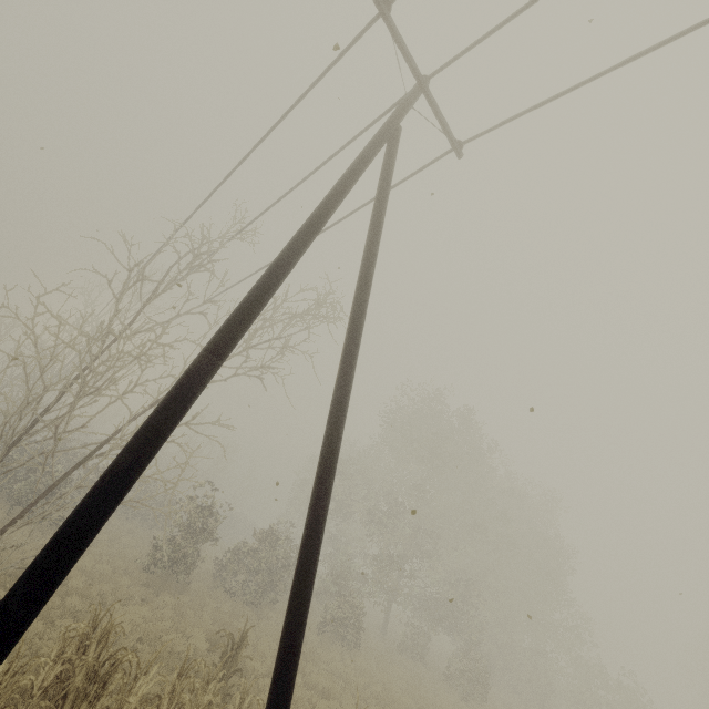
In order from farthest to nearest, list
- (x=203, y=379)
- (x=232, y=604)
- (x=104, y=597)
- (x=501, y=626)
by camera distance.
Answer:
(x=501, y=626) → (x=232, y=604) → (x=104, y=597) → (x=203, y=379)

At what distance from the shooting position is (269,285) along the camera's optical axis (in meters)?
4.06

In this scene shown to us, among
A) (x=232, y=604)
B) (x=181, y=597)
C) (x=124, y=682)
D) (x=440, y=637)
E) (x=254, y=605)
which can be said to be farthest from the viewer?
(x=440, y=637)

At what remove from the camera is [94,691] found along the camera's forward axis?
543 centimetres

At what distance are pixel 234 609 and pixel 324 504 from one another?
50.6ft

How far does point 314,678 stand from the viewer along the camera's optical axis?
38.8 ft

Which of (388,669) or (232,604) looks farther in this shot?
(388,669)

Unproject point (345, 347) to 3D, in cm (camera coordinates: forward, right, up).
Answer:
(489, -13, 10)

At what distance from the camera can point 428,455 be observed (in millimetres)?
24719

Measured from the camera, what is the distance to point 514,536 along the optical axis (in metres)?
28.3

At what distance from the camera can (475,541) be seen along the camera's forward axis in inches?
1019

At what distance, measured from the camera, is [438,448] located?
2659 cm

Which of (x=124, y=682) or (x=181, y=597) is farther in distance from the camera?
(x=181, y=597)

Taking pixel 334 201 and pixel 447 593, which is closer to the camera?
pixel 334 201

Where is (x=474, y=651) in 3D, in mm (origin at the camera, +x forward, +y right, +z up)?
(20750, 7036, -17411)

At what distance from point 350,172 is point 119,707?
917cm

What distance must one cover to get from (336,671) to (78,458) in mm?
18993

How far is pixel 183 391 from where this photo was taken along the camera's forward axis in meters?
3.34

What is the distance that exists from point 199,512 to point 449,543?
2069 centimetres

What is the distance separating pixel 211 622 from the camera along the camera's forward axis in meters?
13.1

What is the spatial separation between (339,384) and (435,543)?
23230 millimetres
